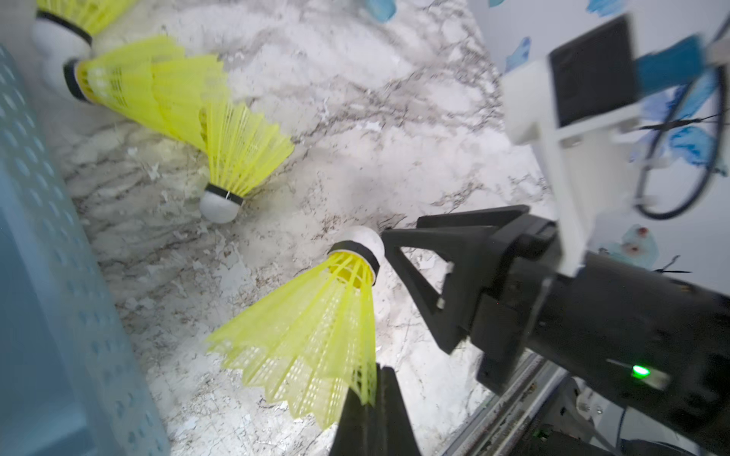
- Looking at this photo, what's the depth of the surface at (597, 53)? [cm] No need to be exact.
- 9 centimetres
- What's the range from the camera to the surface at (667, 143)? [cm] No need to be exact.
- 34 centimetres
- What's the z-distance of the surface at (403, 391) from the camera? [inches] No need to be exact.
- 9 inches
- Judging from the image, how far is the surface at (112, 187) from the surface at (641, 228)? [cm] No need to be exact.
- 63 centimetres
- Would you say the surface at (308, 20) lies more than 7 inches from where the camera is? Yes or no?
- yes
